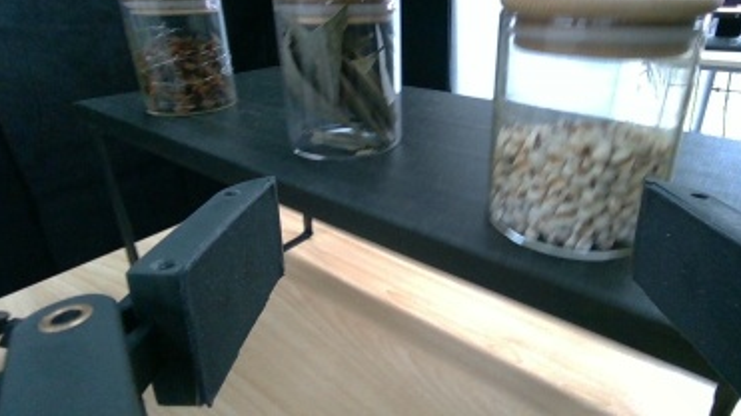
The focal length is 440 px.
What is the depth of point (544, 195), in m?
0.141
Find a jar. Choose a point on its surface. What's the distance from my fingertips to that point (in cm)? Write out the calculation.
Where the fingertips would meet: pixel (452, 200), depth ≈ 11.2 cm
Jar: pixel (598, 63), depth ≈ 12.2 cm
Ahead = object depth - fingertip depth = 12.2 - 11.2 = 1.0 cm
Right of the fingertips ≈ 4.2 cm
Down from the fingertips ≈ -3.8 cm
Total distance = √(ahead² + right² + down²) = √(1.0² + 4.2² + (-3.8)²) = 5.8 cm
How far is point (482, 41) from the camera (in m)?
1.839
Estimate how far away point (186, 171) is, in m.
1.338
